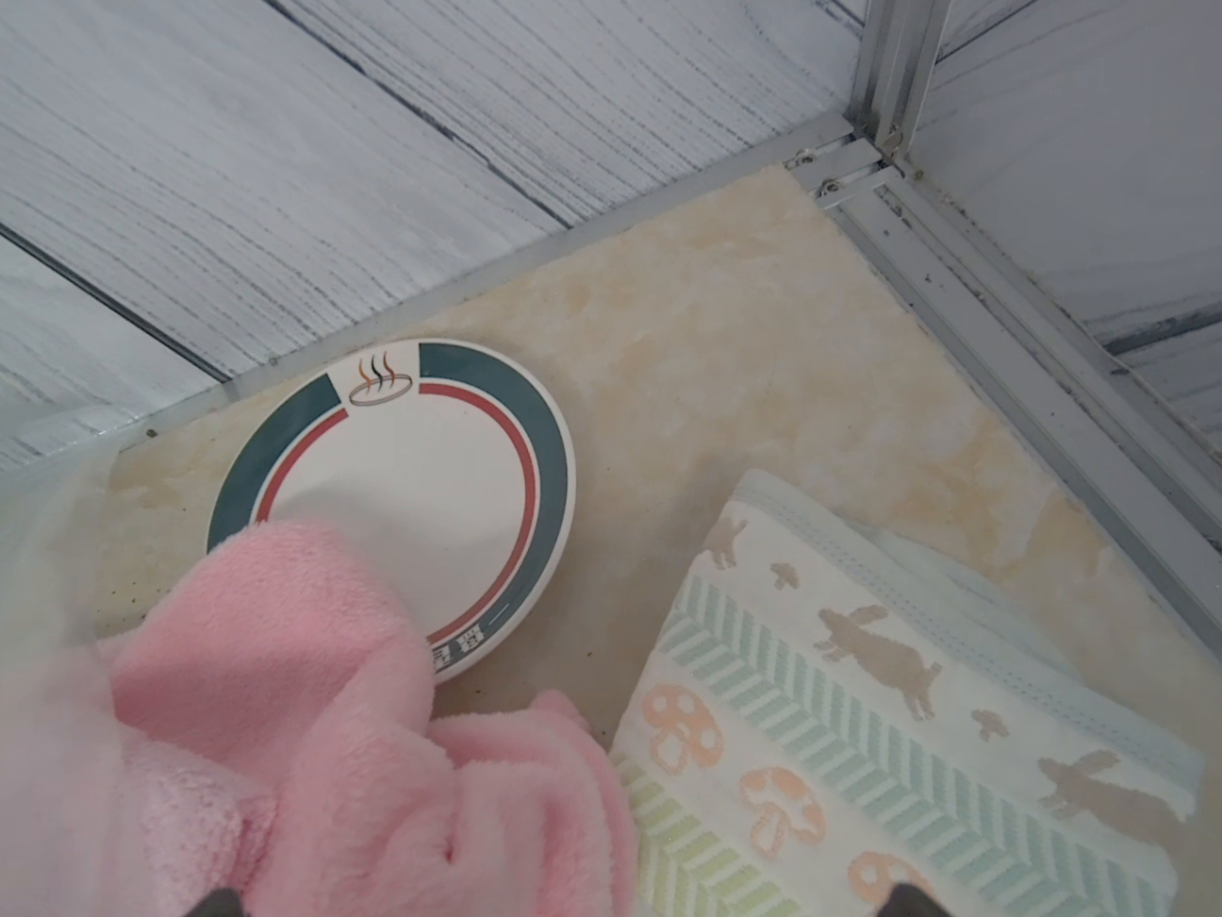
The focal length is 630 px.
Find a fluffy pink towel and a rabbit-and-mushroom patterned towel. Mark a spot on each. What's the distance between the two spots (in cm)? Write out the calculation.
Fluffy pink towel: at (428, 865), depth ≈ 15.6 cm
Rabbit-and-mushroom patterned towel: at (862, 740), depth ≈ 20.4 cm
Gap in the image plane ≈ 13.0 cm
Depth gap = 20.4 - 15.6 = 4.8 cm
Total distance = sqrt(gap in the image plane^2 + depth gap^2) = sqrt(13.0^2 + 4.8^2) = 13.9 cm
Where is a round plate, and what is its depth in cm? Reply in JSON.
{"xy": [416, 448], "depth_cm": 30.6}
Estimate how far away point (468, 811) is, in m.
0.166
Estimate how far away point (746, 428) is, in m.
0.292
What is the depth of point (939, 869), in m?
0.187
